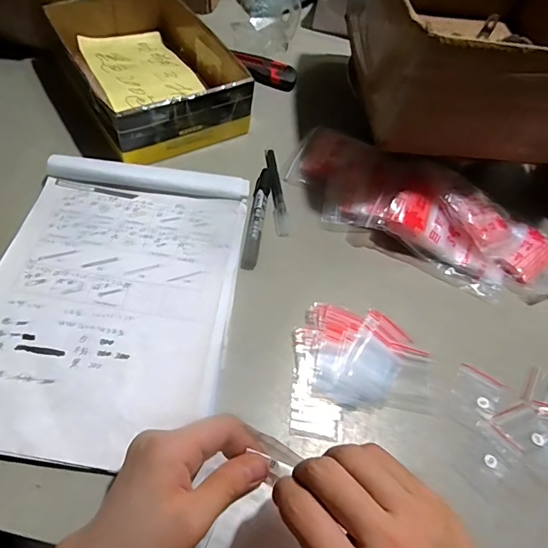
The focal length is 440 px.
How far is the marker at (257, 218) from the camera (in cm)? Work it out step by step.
Edge pixels: (268, 169), (245, 270)
True span parallel to the image plane ≈ 11.4 cm
Span in the image = √((268 - 245)² + (270 - 169)²) = 104 px
Depth = focal length · true span / span in the image = 440 · 11.4 / 104 = 48.2 cm
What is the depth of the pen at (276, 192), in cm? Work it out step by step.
Edge pixels: (270, 149), (284, 236)
True span parallel to the image plane ≈ 10.4 cm
Span in the image = √((284 - 270)² + (236 - 149)²) = 88 px
Depth = focal length · true span / span in the image = 440 · 10.4 / 88 = 52.0 cm
